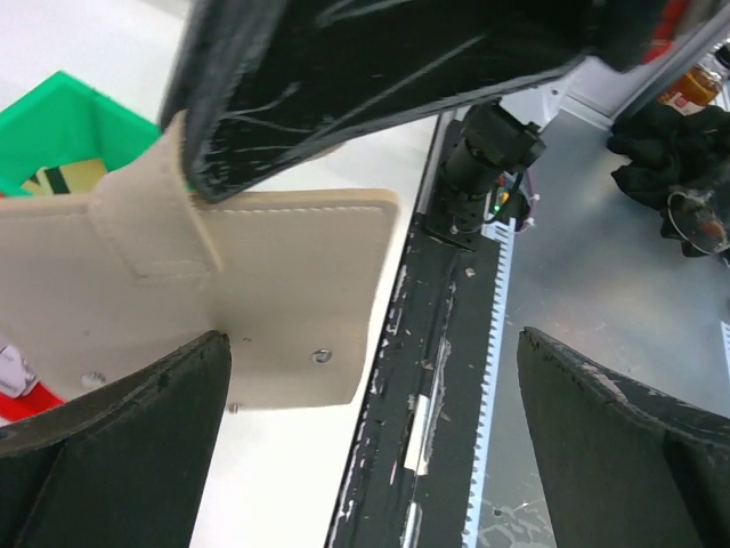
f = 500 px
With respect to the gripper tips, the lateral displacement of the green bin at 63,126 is 26.9 cm left.
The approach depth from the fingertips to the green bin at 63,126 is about 28.9 cm.
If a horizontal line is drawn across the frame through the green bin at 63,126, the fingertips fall below it.
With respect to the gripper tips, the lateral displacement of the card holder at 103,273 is 6.0 cm left.
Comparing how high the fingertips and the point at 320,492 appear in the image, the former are higher.
